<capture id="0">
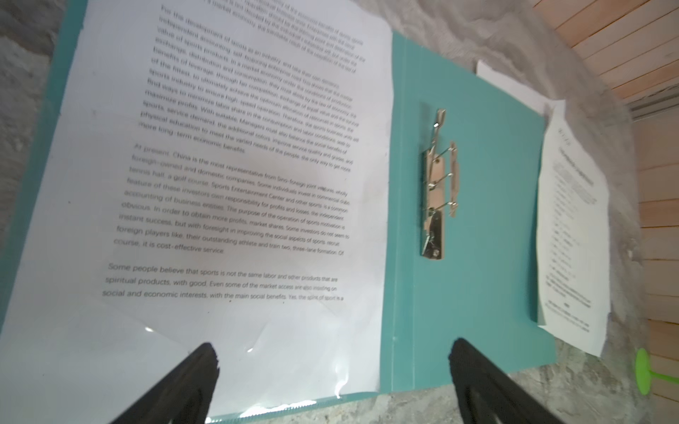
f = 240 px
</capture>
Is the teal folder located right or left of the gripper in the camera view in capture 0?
right
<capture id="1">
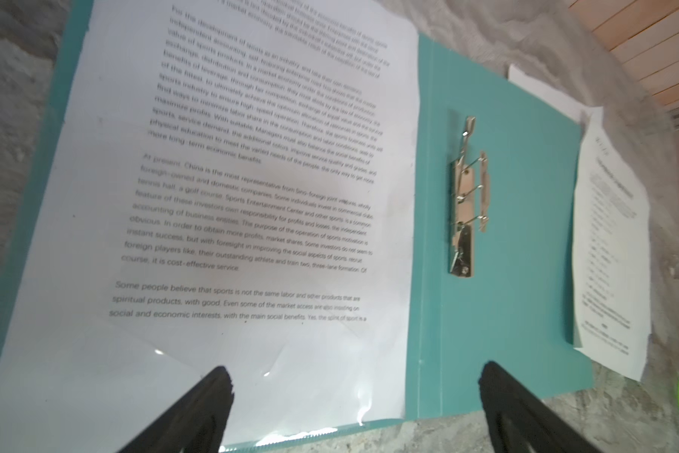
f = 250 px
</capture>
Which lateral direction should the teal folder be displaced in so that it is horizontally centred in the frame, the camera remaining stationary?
left
